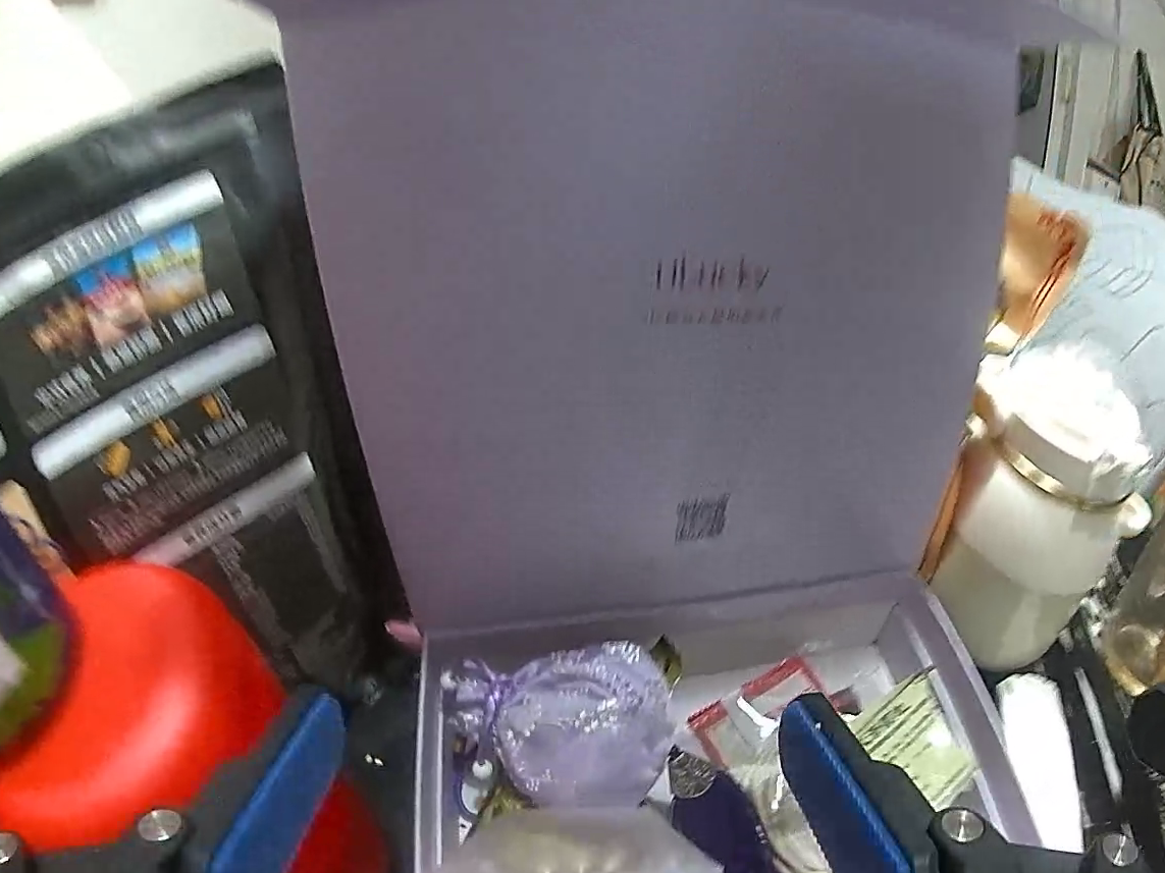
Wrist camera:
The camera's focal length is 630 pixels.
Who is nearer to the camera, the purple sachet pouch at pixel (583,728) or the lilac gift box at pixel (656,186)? the lilac gift box
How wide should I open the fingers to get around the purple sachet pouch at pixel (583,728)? about 6.6 cm
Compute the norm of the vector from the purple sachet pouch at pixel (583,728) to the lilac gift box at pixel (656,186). about 15.3 cm
